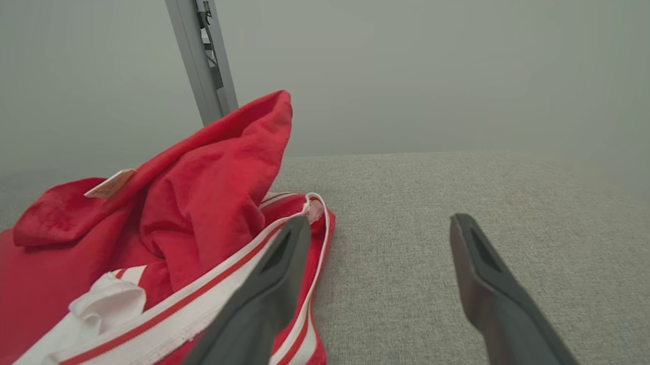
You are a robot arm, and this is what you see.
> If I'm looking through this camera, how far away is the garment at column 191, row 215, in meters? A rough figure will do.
It's 0.21 m away.
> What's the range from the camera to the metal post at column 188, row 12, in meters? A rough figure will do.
Close to 0.59 m.
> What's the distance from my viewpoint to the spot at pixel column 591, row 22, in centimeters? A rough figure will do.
Somewhere near 51 cm.
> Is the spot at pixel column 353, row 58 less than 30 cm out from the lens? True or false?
False.
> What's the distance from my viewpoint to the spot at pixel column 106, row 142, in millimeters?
The camera is 714 mm from the spot at pixel column 106, row 142.
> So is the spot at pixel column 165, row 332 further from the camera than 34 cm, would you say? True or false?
False.
